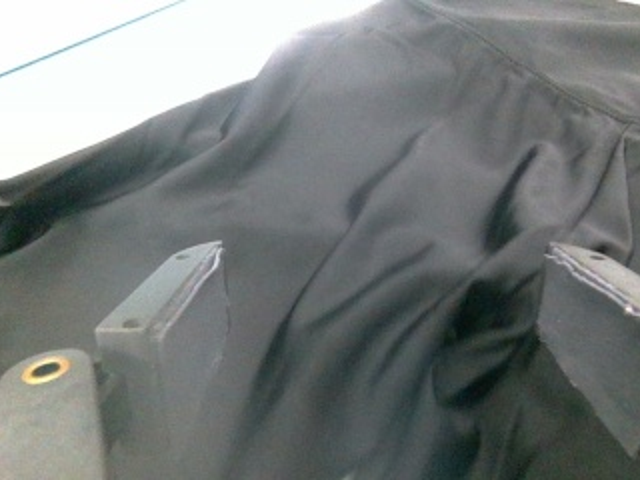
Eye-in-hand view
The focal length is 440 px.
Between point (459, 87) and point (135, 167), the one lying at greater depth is point (459, 87).
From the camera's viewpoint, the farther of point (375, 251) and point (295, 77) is point (295, 77).
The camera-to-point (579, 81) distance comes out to 0.227 metres.
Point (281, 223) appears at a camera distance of 0.183 metres.
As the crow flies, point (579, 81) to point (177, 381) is 0.251 metres.
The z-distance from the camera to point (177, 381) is 0.071 metres.
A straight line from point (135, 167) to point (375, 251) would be 0.115 metres long.
